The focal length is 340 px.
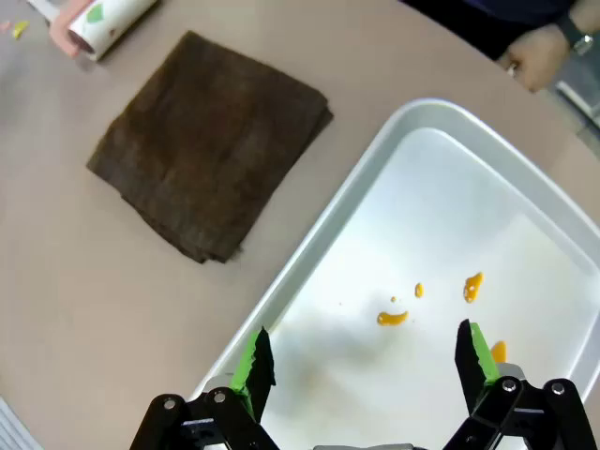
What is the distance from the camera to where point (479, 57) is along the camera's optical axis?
0.906 feet

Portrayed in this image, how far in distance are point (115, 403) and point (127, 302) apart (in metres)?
0.09

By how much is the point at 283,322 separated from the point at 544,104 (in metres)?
0.33

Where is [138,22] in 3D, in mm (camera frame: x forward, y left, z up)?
(294, 171, 232)

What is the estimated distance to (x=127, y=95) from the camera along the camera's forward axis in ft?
0.91

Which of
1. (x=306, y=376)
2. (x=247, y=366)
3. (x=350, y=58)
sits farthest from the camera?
(x=350, y=58)

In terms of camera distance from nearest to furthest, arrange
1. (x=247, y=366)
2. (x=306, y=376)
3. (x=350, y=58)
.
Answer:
1. (x=247, y=366)
2. (x=306, y=376)
3. (x=350, y=58)

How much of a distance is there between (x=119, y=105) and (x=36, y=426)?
32.8 cm

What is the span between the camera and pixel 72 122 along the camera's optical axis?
10.85 inches

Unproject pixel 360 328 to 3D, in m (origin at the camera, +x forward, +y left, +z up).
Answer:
(0.239, -0.047, -0.068)

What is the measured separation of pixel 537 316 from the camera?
0.23 m

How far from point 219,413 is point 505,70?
1.230ft

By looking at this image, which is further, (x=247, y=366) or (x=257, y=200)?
(x=257, y=200)

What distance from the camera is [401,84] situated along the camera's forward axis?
0.27 metres

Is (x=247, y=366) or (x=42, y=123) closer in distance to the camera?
(x=247, y=366)

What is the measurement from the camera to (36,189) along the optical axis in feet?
0.87

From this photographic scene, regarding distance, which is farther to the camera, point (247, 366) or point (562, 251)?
point (562, 251)

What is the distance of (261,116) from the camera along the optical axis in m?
0.26

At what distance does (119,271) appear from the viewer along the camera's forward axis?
0.822ft

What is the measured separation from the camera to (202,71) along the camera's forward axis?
0.877ft

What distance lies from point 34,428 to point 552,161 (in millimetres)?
574

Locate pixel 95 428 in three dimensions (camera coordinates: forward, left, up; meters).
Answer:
(0.229, 0.175, -0.169)

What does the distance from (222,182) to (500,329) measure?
247mm
